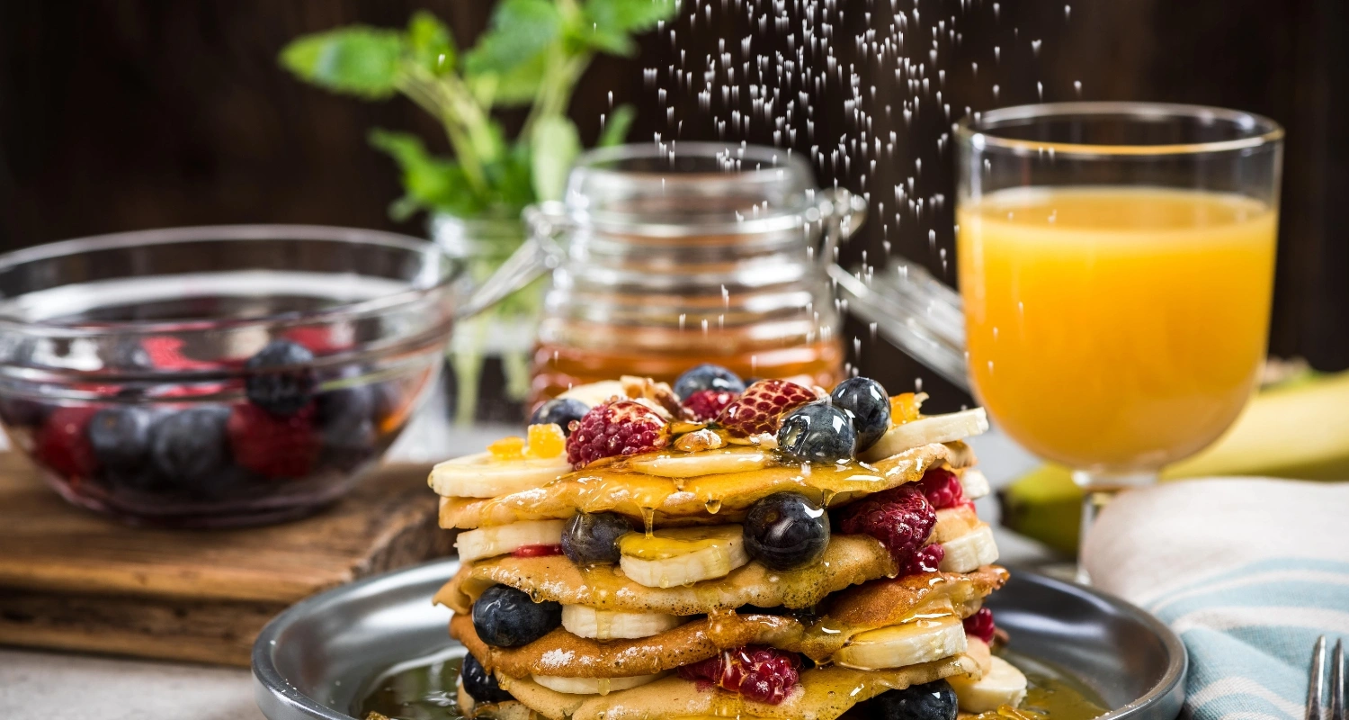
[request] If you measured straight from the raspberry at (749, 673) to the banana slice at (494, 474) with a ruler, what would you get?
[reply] Close to 6.5 centimeters.
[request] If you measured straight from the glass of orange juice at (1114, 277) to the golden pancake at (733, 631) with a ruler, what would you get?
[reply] Close to 17.1 centimeters.
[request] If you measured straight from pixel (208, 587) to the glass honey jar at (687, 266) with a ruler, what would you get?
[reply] Close to 15.1 centimeters.
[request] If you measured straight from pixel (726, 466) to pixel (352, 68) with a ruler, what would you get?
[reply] Close to 31.6 centimeters.
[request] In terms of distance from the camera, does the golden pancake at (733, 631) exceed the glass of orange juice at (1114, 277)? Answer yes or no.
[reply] no
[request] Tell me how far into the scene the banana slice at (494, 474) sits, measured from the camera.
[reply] Looks like 42.9 centimeters.
